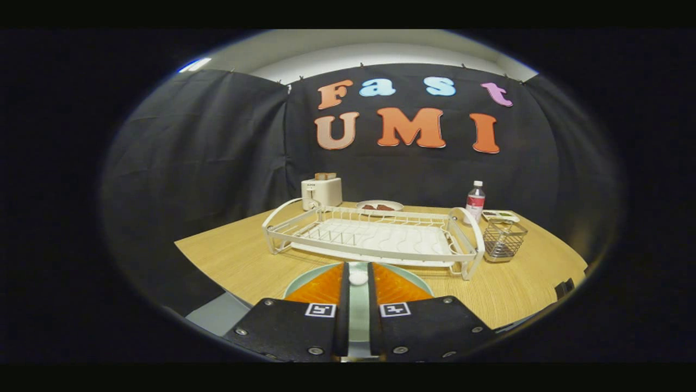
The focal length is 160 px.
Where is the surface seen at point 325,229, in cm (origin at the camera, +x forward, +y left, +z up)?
(49.1, 3.8, -4.4)

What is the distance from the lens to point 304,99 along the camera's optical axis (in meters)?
0.81

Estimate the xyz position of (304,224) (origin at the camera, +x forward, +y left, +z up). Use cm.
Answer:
(53.7, 11.7, -3.3)

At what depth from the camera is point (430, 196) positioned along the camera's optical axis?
68.6 centimetres

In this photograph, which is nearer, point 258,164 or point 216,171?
point 216,171

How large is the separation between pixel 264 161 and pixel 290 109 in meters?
0.41

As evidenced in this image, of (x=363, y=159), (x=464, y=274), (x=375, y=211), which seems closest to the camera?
(x=464, y=274)

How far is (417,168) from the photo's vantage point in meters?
0.68

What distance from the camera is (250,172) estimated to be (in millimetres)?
833

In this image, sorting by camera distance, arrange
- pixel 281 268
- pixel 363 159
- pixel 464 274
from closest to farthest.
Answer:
pixel 464 274 → pixel 281 268 → pixel 363 159

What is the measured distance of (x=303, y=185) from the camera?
2.223ft

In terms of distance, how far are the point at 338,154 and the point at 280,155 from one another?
40.9 centimetres

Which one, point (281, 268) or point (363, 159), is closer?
point (281, 268)

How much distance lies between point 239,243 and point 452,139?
99.6 centimetres

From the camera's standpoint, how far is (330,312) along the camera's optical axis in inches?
2.73

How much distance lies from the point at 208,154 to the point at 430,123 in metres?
1.16

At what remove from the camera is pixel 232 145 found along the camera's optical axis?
0.69 m

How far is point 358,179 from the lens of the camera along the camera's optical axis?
82.1 centimetres

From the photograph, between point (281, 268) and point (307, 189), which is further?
point (307, 189)

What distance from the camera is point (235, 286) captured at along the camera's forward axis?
224 millimetres

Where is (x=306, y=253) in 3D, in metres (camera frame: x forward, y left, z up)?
(0.349, 0.073, -0.090)

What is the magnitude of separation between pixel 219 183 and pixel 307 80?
33.92 inches

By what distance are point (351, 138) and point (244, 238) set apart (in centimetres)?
70.2
